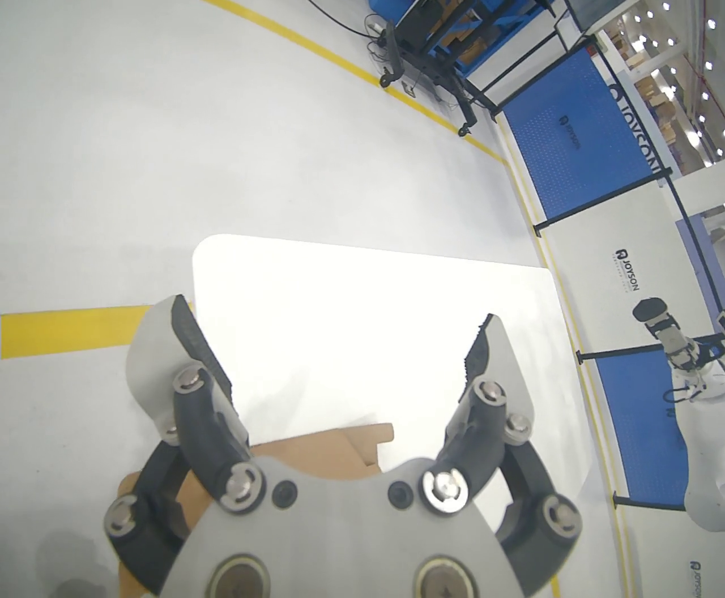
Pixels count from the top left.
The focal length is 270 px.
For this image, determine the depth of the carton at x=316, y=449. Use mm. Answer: 234 mm
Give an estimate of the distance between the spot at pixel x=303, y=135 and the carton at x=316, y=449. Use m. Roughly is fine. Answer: 1.35 m
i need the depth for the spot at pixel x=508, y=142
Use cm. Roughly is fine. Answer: 313 cm
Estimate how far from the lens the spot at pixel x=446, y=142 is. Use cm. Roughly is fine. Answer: 215 cm
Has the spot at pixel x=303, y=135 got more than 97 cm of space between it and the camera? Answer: yes
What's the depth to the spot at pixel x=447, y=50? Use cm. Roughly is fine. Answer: 210 cm
